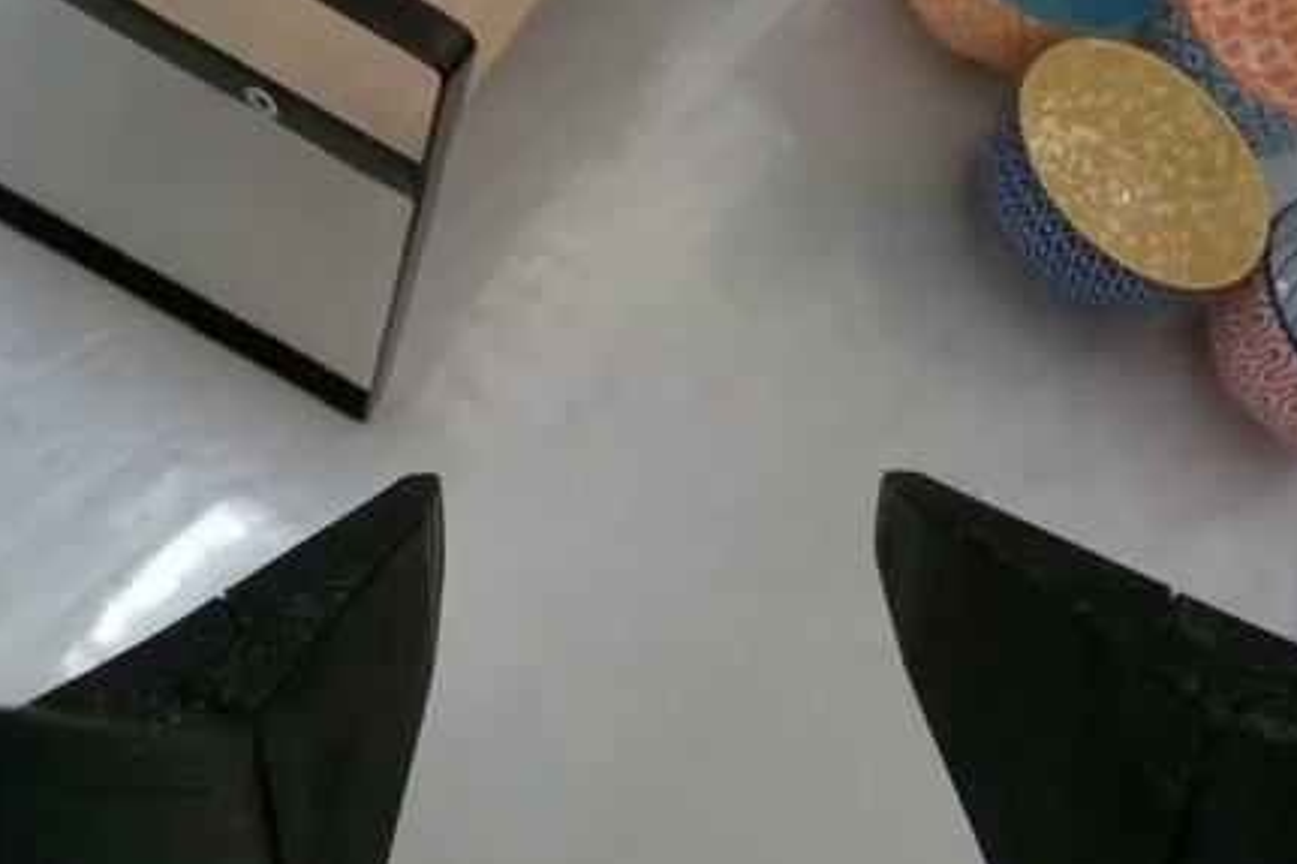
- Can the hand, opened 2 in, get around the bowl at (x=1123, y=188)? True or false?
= False
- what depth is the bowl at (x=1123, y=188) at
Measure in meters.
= 0.422
